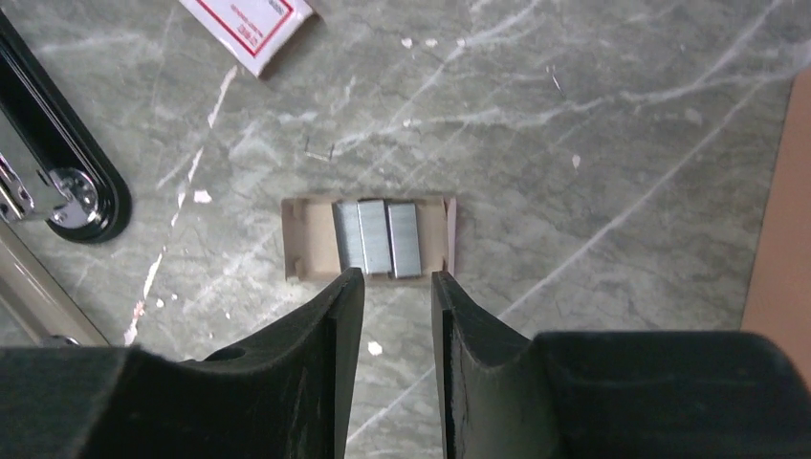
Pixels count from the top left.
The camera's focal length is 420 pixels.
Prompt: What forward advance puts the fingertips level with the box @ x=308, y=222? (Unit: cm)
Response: 4.8 cm

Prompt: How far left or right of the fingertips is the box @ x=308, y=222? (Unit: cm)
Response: Left by 4.5 cm

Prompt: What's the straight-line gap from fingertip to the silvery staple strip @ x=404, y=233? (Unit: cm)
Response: 5.0 cm

